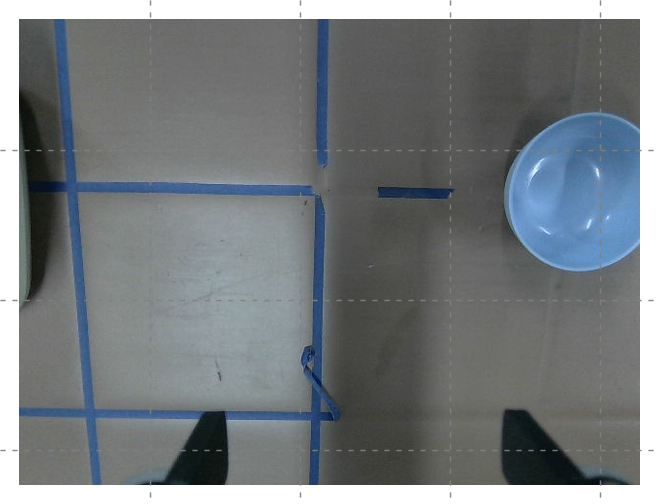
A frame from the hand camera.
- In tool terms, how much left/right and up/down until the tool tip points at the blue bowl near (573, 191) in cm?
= 22.2 to the right, 8.8 up
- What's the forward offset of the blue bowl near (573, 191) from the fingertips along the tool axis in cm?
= 28.5
